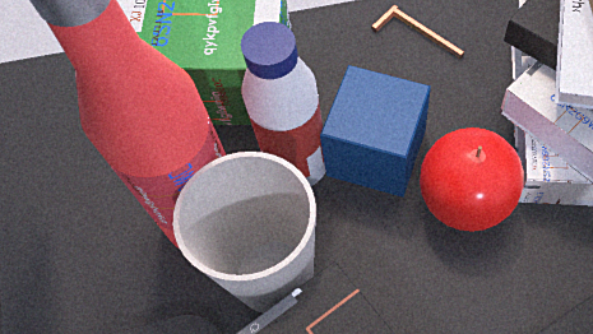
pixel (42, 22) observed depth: 141 cm
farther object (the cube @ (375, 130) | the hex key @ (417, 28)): the hex key
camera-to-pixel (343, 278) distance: 35 cm
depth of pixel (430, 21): 53 cm
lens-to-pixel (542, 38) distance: 41 cm
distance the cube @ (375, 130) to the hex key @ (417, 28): 15 cm
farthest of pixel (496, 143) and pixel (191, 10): pixel (191, 10)
